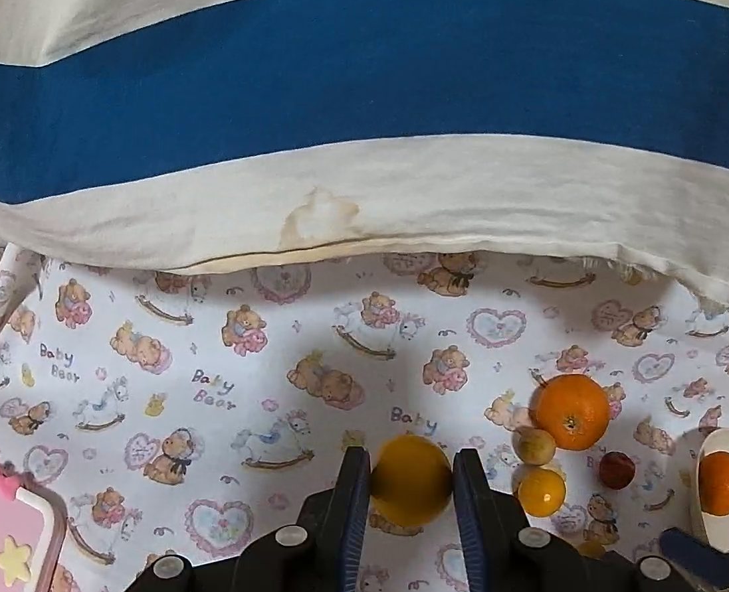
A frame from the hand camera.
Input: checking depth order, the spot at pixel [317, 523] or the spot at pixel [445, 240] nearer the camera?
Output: the spot at pixel [317, 523]
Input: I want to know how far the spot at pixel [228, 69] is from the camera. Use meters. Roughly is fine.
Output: 0.12 metres
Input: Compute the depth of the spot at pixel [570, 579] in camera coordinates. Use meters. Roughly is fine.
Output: 0.05 metres
